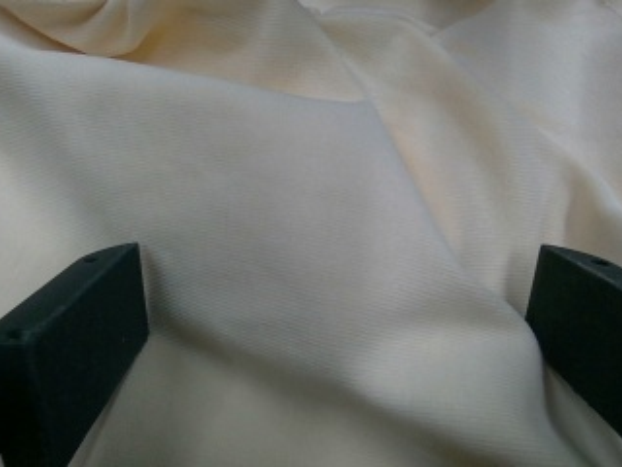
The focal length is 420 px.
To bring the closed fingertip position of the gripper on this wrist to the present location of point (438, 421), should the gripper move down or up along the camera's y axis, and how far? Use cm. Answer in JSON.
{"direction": "down", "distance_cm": 2.7}

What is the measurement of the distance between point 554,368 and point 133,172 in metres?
0.095

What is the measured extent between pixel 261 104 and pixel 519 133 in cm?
6.7

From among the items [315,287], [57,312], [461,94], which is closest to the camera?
[57,312]

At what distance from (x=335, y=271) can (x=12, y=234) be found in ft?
0.243

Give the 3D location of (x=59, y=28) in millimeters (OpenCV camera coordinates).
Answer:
(-64, -52, 104)

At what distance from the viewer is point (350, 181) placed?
9.2 centimetres

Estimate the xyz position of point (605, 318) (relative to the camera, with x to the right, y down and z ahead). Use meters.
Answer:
(0.049, 0.014, 0.071)

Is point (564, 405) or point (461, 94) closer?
point (564, 405)

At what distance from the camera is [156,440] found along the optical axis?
76 mm

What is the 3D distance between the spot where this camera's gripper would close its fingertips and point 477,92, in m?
0.062

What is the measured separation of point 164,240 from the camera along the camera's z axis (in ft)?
0.285

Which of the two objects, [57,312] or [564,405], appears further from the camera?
[564,405]

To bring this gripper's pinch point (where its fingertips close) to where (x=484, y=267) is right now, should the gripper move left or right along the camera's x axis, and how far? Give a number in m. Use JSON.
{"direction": "right", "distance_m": 0.033}

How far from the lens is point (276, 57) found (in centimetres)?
11.9

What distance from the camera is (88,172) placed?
9.1 centimetres

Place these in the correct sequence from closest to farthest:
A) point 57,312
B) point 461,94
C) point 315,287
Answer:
point 57,312
point 315,287
point 461,94

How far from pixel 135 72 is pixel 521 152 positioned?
96mm

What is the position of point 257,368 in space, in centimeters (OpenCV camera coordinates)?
(-1.0, 2.6, 8.1)

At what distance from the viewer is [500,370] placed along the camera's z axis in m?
0.080

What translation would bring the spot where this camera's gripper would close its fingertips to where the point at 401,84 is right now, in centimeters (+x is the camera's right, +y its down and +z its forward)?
(2.0, -5.0, 0.8)

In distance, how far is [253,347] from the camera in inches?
3.20

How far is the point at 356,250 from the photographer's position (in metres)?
0.086

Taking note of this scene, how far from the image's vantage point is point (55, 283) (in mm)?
68

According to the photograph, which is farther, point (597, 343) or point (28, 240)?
point (28, 240)

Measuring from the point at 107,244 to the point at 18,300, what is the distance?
23 millimetres
